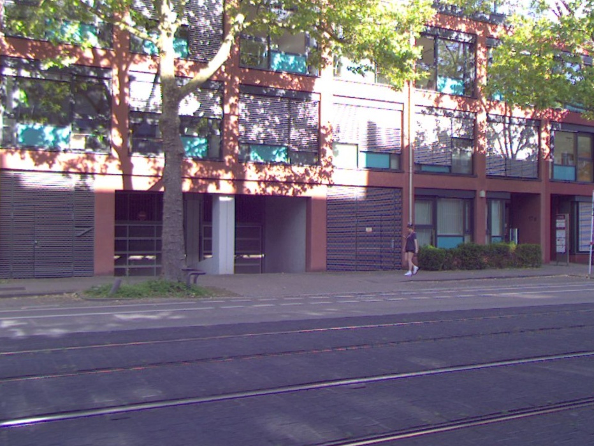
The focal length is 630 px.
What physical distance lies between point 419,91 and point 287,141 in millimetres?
6312

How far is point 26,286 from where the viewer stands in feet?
52.1

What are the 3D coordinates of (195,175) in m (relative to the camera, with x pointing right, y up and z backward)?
(-3.45, 1.53, -21.31)

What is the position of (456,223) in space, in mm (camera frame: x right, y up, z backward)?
(6812, -22, -26642)

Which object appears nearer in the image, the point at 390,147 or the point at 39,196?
the point at 39,196

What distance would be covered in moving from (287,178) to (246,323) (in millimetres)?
14022

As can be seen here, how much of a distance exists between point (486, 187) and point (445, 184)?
2.33 metres

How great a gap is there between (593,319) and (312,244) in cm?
1425

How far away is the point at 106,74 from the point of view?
2015 centimetres

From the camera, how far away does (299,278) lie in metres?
19.4

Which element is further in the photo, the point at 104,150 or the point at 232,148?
the point at 232,148

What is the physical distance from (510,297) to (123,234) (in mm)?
15843

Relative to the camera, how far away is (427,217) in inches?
1019

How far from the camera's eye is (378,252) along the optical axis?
24595 millimetres

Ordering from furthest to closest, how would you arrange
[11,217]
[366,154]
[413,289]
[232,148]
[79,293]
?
[366,154] > [232,148] > [11,217] > [413,289] > [79,293]

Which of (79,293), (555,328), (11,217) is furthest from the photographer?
(11,217)

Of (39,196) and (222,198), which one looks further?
(222,198)

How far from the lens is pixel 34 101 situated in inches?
922

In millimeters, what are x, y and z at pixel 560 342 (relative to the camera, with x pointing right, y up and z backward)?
(3105, -1352, -7363)

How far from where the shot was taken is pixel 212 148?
2219 cm

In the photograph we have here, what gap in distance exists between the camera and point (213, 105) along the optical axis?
855 inches

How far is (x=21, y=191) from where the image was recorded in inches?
750

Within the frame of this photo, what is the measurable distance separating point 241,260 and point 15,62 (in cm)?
1176
